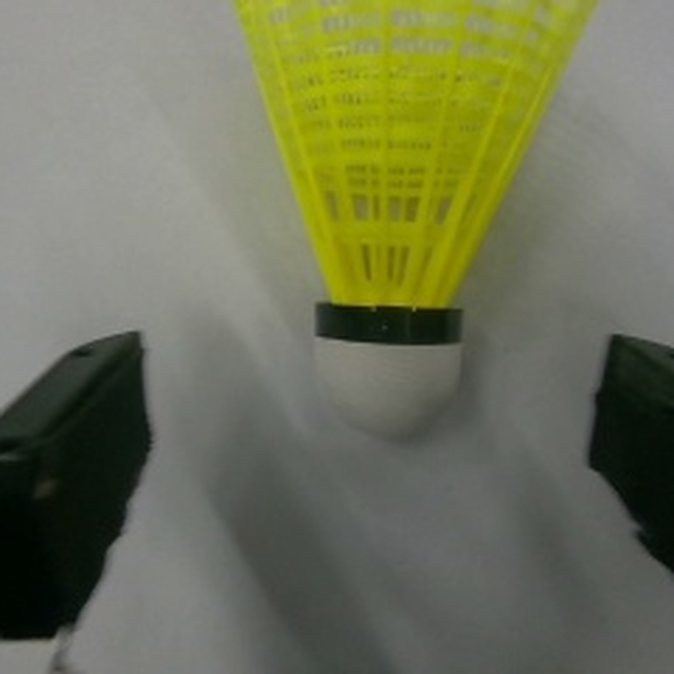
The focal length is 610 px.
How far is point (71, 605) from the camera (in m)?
0.068
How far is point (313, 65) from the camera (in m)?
0.094
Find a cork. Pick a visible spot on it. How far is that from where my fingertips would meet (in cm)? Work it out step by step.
Where the fingertips would meet: pixel (355, 383), depth ≈ 11.2 cm
Cork: pixel (388, 377), depth ≈ 10.1 cm
Ahead = object depth − fingertip depth = 10.1 − 11.2 = -1.1 cm
Right of the fingertips ≈ 0.5 cm
Down from the fingertips ≈ -0.2 cm
Total distance = √(ahead² + right² + down²) = √((-1.1)² + 0.5² + (-0.2)²) = 1.2 cm
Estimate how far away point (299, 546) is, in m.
0.121
